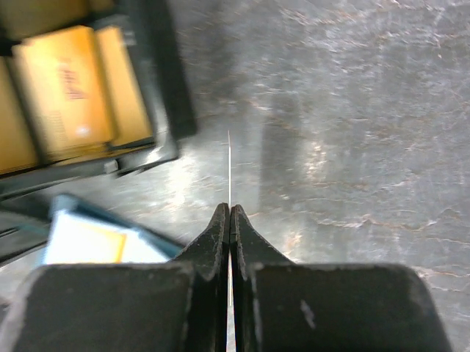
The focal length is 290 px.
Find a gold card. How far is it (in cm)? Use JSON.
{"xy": [133, 125], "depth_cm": 23.0}
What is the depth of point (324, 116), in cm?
21.0
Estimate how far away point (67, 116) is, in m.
0.230
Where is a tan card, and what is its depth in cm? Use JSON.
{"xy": [61, 73], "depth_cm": 22.3}
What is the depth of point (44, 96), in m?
0.230
